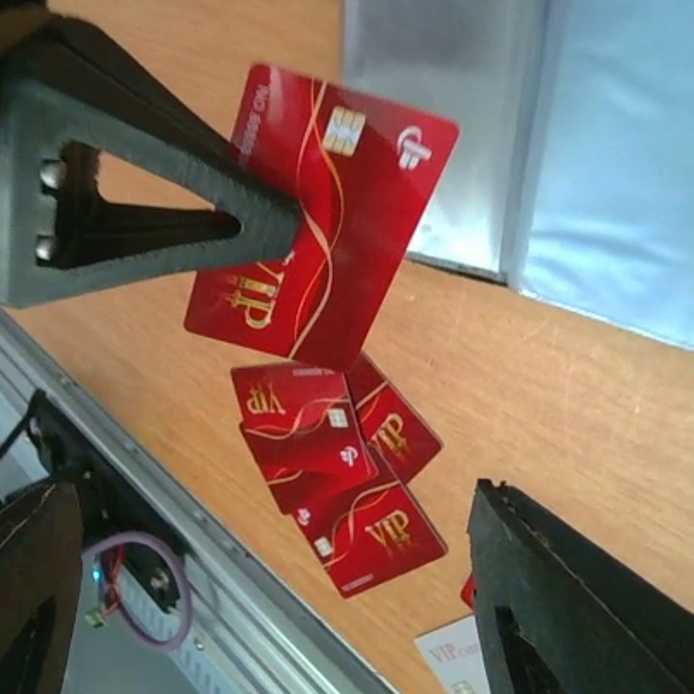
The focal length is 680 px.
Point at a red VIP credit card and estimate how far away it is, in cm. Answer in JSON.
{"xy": [369, 534], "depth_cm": 31.1}
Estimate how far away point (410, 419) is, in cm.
27.6
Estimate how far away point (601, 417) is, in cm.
21.6
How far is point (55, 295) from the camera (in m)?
0.177
